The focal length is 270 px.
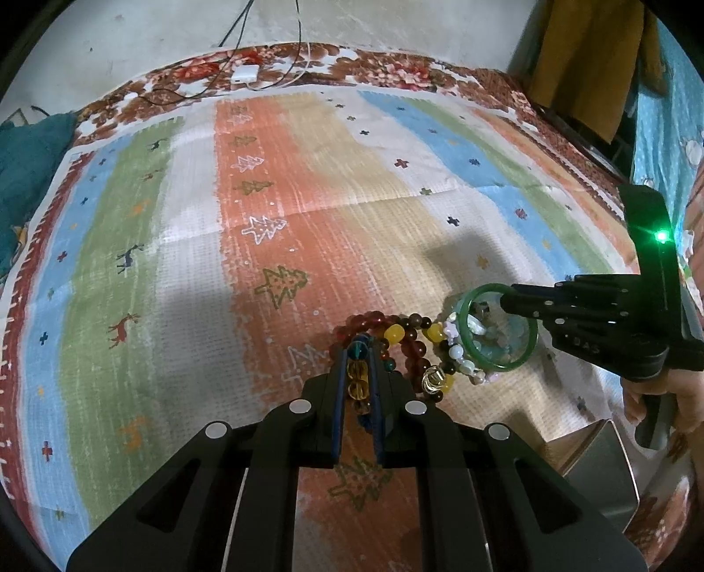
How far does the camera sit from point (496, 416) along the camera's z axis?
16.7cm

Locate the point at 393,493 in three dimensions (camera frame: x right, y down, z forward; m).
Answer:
(0.023, 0.125, 0.131)

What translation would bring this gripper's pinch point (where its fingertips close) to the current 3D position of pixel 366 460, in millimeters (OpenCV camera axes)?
(6, 69, 11)

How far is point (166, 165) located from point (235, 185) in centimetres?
14.0

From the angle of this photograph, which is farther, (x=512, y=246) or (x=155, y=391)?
(x=512, y=246)

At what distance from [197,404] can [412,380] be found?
0.14m

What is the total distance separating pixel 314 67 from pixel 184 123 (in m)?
0.42

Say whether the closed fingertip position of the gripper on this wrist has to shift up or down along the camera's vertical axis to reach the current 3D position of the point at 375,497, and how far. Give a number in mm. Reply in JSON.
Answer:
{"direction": "down", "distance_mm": 91}

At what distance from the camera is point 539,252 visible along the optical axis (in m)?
0.28

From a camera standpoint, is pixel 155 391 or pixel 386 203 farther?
pixel 386 203

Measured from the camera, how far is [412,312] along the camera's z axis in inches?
8.20

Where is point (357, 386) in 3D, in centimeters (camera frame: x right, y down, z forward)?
(0.0, 4.2, 11.3)

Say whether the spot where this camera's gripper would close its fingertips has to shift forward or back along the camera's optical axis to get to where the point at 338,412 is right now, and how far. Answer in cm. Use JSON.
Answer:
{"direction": "back", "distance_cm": 5.6}

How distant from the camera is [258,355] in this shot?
170mm

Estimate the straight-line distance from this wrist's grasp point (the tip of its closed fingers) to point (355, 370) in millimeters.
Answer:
15

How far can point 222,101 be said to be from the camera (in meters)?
0.41

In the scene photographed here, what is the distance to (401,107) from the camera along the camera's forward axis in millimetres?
488

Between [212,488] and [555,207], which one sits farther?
[555,207]

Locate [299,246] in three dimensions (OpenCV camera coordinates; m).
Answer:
(-0.049, -0.038, 0.227)

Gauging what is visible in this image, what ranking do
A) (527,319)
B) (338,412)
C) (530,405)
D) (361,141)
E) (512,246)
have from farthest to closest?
(361,141), (512,246), (527,319), (530,405), (338,412)

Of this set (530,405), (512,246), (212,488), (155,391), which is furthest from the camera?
(512,246)

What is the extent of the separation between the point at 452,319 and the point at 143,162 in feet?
1.50

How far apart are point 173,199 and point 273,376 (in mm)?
232

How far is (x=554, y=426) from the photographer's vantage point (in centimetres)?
16.0

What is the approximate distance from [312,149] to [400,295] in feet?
0.80

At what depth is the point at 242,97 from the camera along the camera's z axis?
1.394ft

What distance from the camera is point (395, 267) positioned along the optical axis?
230 mm
